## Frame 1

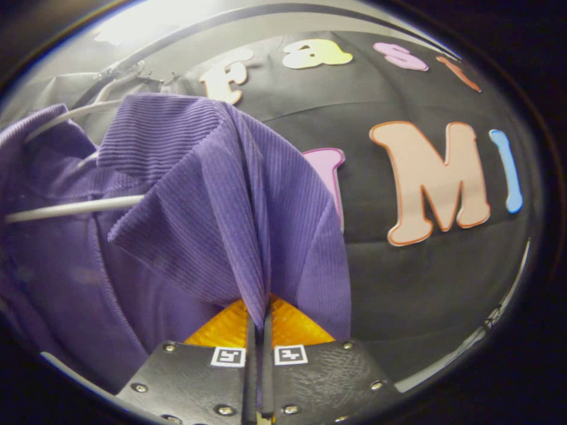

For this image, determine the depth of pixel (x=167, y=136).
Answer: around 10.6 cm
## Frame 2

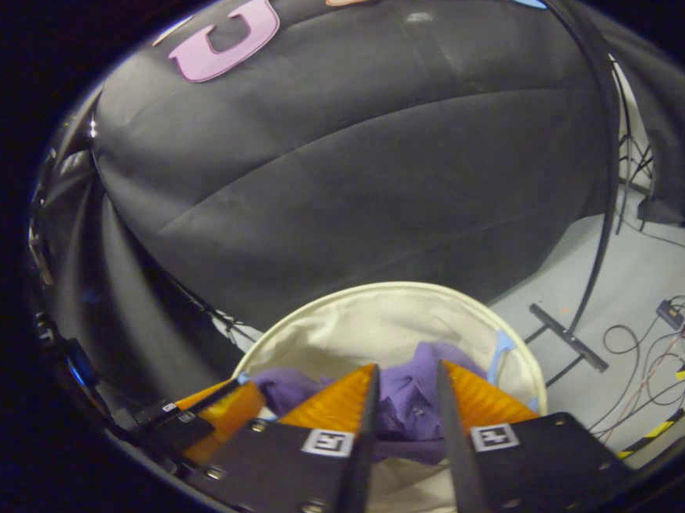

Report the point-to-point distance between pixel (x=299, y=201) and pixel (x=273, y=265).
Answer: around 20.5 cm
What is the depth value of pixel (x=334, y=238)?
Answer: around 57.7 cm
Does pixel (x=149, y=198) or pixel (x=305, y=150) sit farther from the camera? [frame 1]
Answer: pixel (x=305, y=150)
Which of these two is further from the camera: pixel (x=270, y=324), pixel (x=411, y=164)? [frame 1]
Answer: pixel (x=411, y=164)
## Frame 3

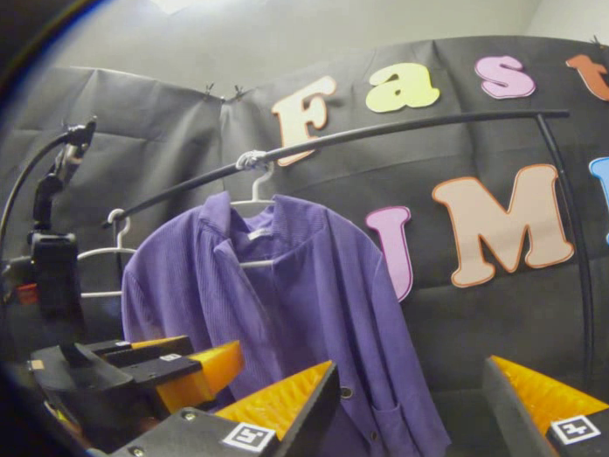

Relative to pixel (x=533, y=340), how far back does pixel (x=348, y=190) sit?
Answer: around 31.7 cm
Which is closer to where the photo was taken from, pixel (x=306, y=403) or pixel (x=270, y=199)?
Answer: pixel (x=306, y=403)
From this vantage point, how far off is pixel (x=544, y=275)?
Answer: around 48.9 cm
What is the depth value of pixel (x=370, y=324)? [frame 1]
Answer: around 37.6 cm
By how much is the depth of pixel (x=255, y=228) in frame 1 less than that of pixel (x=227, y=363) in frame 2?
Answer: 51.9 cm
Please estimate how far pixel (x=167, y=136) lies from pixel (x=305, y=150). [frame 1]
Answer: around 37.2 cm
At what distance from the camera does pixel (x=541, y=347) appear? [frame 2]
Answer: around 64.4 cm
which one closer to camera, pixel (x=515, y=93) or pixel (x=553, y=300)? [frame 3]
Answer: pixel (x=553, y=300)
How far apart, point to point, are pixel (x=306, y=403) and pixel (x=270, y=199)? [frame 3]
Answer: around 86.7 cm
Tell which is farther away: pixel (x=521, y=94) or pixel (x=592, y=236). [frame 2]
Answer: pixel (x=592, y=236)
